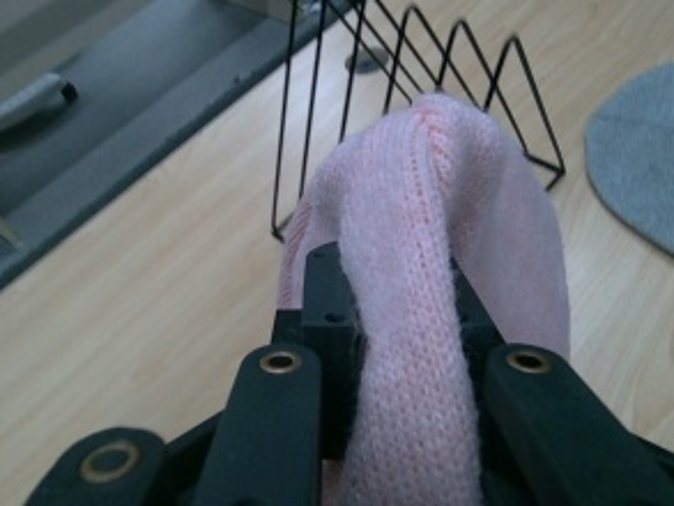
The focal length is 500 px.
In terms of depth, which comes first from the camera: the pink beanie at pixel (435, 267) or the spot at (376, 93)?

The pink beanie at pixel (435, 267).

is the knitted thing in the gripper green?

no, it's pink.

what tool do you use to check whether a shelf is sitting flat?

a spirit level

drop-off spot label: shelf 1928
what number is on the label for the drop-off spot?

shelf 1928

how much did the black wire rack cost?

can't tell from the photo

distance from the pink beanie at pixel (435, 267) to the spot at (194, 19), in centimetres?

206.8 cm.

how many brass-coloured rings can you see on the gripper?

there are three brass-coloured rings.

